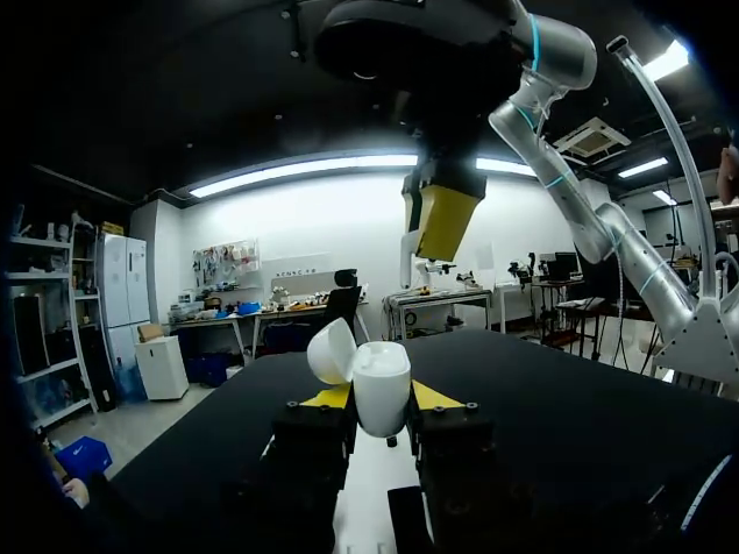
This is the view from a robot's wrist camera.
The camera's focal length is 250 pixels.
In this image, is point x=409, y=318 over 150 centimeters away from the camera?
yes
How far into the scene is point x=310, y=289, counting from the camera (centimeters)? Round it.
From the viewpoint of this photo, point x=310, y=289 is 306 centimeters away.
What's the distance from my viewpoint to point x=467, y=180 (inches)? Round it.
In camera coordinates, point x=467, y=180 has a depth of 4 inches.
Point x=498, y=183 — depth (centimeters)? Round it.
The distance from the camera to point x=498, y=183 is 333 centimeters.
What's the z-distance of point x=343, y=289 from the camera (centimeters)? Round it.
Point x=343, y=289 sits 209 centimeters from the camera.
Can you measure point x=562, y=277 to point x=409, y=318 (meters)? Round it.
Point x=409, y=318 lies at a distance from point x=562, y=277 of about 1.92 meters.
